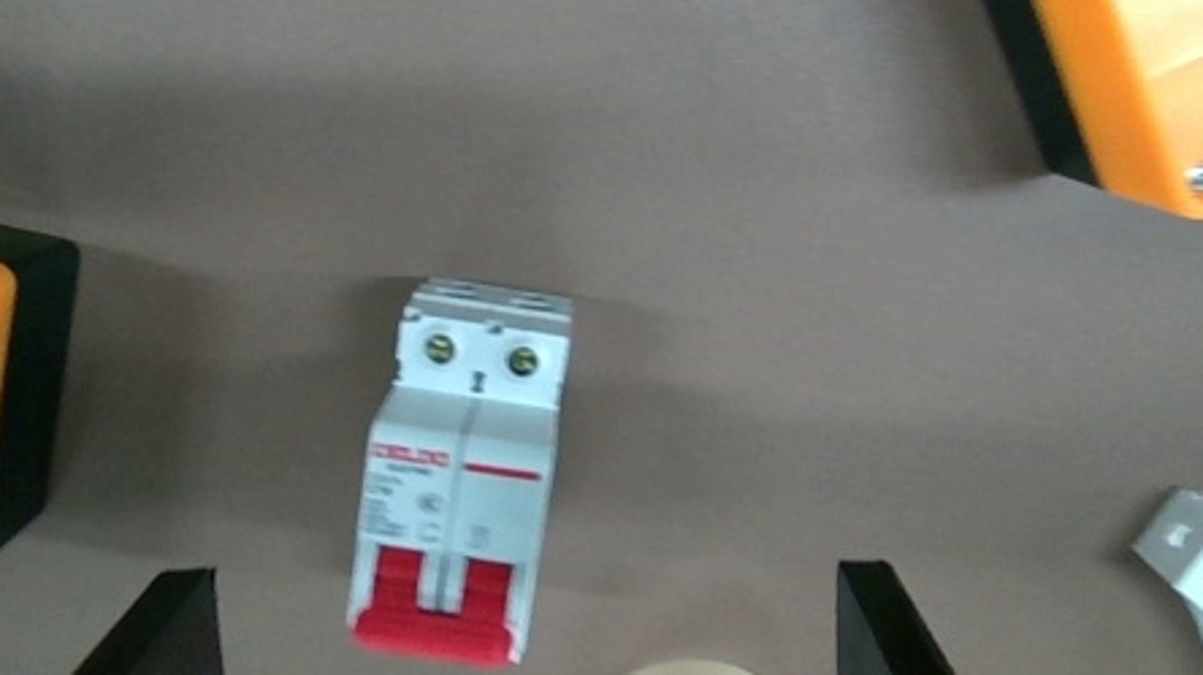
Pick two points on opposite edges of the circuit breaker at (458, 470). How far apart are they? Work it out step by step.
True size: about 3.6 cm
Endpoints: (368, 457), (550, 485)
Size in pixels = sqrt((550 - 368)^2 + (485 - 457)^2) = 184 px
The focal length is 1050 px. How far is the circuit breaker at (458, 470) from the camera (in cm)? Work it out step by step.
Distance = focal length * true size / size in pixels = 1050 * 3.6 / 184 = 20.5 cm
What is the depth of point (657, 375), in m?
0.267
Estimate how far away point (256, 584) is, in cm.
27.7
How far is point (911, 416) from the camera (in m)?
0.269
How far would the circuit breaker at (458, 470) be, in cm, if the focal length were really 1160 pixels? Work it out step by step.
Distance = focal length * true size / size in pixels = 1160 * 3.6 / 184 = 22.7 cm
